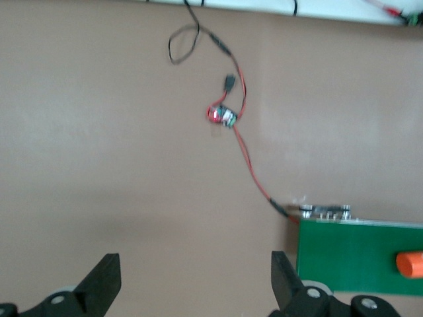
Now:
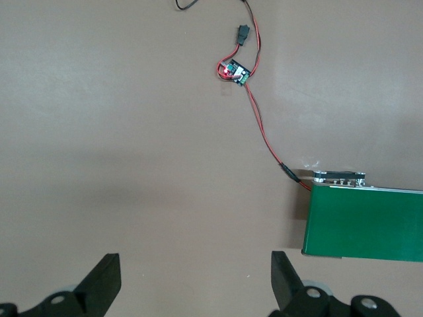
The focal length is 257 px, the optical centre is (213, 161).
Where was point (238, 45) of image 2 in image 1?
[226, 92]
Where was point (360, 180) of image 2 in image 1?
[346, 213]
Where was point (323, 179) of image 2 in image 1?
[310, 214]
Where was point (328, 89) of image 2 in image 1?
[310, 129]
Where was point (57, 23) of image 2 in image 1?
[63, 76]
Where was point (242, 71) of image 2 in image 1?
[230, 115]
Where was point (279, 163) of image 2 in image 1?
[269, 198]
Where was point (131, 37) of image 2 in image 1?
[130, 87]
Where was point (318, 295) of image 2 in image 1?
on the gripper
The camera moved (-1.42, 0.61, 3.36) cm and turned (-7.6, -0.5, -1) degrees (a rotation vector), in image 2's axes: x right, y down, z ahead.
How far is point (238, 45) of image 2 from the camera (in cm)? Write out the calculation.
Match in image 1: (226, 92)
Lens distortion: small
Corrected for the turn = (226, 92) rotated by (7.6, 0.5, 1) degrees = (230, 54)
Parallax in y = 54 - 45 = 9 px, too small to triangulate
Estimated depth: about 52.9 cm
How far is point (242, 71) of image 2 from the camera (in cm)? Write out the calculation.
Match in image 1: (230, 115)
Lens distortion: small
Corrected for the turn = (230, 115) rotated by (7.6, 0.5, 1) degrees = (234, 79)
Parallax in x = 234 - 242 = -8 px, too small to triangulate
Estimated depth: about 52.8 cm
